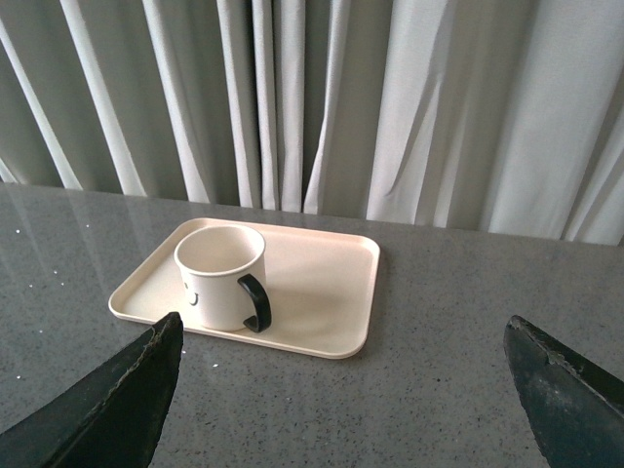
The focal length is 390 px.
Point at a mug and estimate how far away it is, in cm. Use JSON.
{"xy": [220, 276], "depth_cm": 37.8}
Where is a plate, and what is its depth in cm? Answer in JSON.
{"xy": [321, 292], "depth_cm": 50.8}
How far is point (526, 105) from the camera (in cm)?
48.6
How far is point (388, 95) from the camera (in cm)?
50.2
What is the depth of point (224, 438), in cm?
33.7
